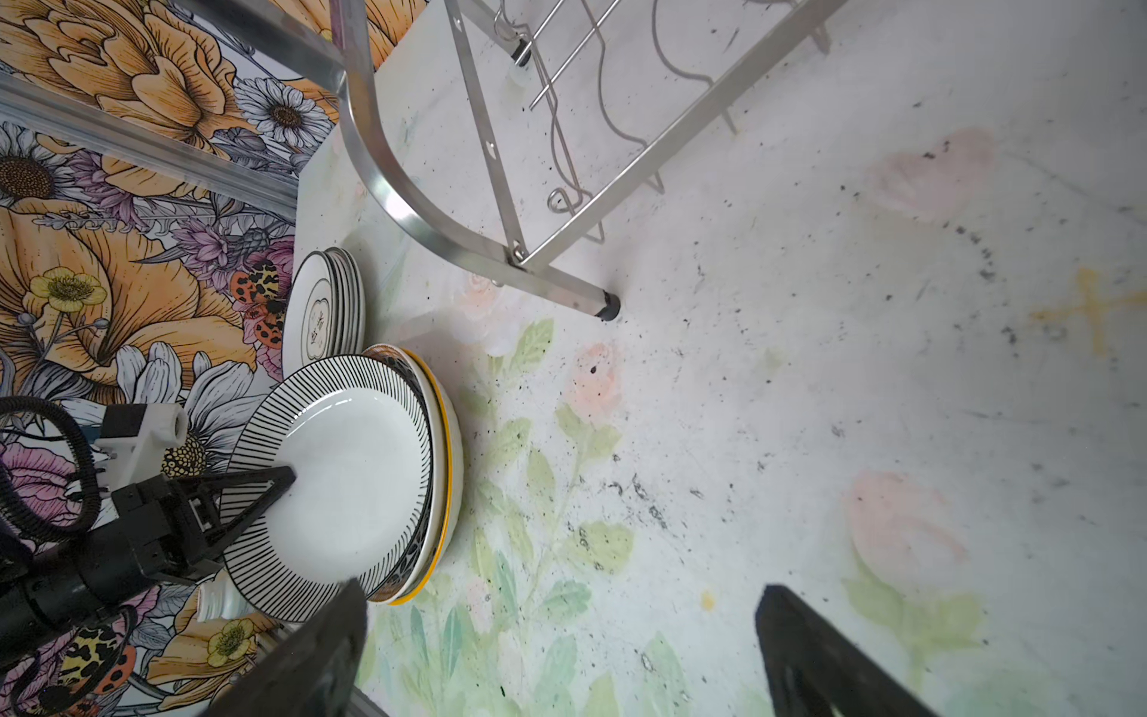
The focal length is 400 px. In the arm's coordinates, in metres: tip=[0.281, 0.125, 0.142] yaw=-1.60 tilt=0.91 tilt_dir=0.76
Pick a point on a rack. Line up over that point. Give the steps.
Rack: at (336, 66)
Where the gripper would land: (743, 519)
Gap right in the picture ~ -0.096 m
Gap up in the picture ~ 0.175 m
Picture right, in the arm's axes = (cos(yaw), sin(yaw)) = (cos(-1.60), sin(-1.60)) = (-0.029, -1.000)
Picture up, in the arm's axes = (-sin(yaw), cos(yaw)) = (1.000, -0.029)
Move = gap right * picture right + gap up * picture up = -0.096 * (-0.029, -1.000) + 0.175 * (1.000, -0.029) = (0.178, 0.091) m
Target = tip + move = (0.281, 0.125) + (0.178, 0.091) = (0.459, 0.216) m
Distance to move = sqrt(0.178**2 + 0.091**2) = 0.200 m
Lined up before the move (within 0.02 m)? 0.200 >= 0.02, so no
